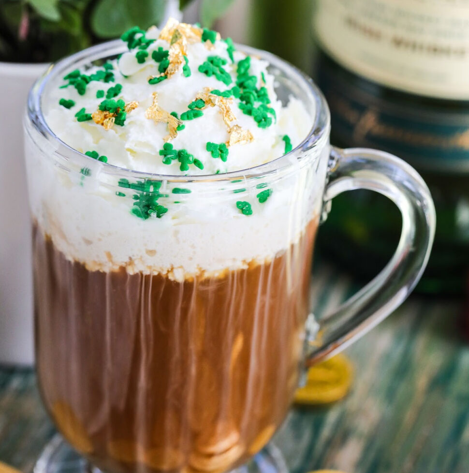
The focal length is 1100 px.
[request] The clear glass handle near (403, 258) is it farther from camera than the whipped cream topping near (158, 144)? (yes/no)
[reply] Yes.
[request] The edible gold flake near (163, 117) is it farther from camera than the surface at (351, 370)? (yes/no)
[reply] No.
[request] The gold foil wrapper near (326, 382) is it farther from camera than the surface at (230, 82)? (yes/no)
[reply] Yes.
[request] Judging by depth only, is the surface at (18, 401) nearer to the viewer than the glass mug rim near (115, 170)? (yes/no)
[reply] No.
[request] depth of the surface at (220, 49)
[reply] The z-distance from the camera to the surface at (220, 49) is 0.288 m.
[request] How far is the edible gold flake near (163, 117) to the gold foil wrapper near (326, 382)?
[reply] A straight line from the edible gold flake near (163, 117) to the gold foil wrapper near (326, 382) would be 0.134 m long.
